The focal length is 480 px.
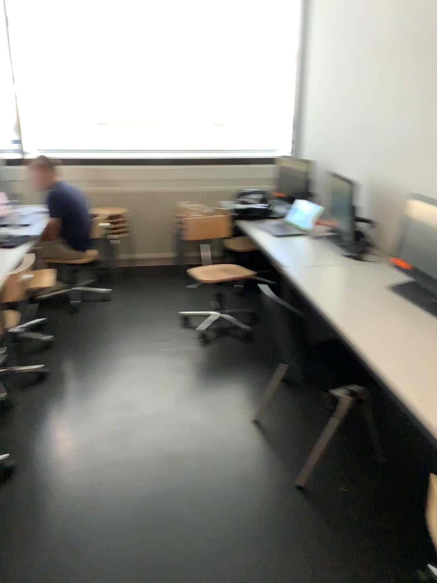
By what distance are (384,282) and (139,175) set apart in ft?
9.83

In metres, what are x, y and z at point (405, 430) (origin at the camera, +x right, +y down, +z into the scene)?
(0.98, 0.76, 2.53)

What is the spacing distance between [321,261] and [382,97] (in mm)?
1333

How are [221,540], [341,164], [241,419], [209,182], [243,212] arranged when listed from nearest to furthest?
[221,540] < [241,419] < [341,164] < [243,212] < [209,182]

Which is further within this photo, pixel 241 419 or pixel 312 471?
pixel 241 419

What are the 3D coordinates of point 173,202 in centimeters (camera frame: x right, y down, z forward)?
(-46, -84, 497)

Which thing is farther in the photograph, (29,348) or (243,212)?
(243,212)

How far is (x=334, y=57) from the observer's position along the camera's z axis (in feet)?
14.1

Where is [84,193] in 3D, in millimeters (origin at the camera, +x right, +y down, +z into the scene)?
(-1247, -855, 4527)

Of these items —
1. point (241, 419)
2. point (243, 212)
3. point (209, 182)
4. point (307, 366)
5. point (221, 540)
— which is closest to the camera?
point (221, 540)

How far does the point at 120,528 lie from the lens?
6.33ft

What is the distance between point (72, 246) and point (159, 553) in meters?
2.73

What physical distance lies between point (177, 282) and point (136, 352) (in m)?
1.48

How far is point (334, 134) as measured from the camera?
4.28m

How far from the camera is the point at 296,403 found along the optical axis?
2.77 meters

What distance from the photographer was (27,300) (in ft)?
9.17

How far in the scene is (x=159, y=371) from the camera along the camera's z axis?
310 cm

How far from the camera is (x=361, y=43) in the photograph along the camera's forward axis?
3.72 metres

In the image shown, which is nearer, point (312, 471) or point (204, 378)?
point (312, 471)

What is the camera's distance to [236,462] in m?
2.30

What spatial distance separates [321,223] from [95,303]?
6.39ft

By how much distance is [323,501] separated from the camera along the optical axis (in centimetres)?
207

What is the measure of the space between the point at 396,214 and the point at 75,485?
2471mm
